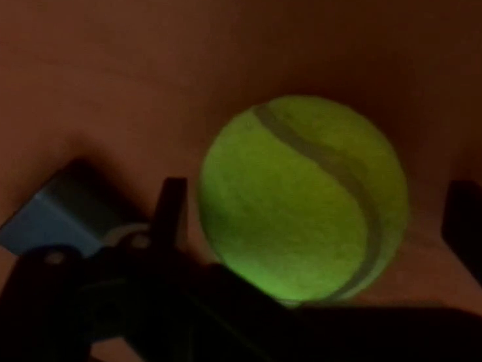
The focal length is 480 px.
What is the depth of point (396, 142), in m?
0.15
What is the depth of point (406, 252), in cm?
17.0
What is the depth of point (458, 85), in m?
0.15
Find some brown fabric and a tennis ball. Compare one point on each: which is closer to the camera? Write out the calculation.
Brown fabric: at (81, 29), depth: about 15.7 cm
Tennis ball: at (305, 194), depth: about 12.1 cm
Comparison: 12.1 < 15.7
Closer: tennis ball
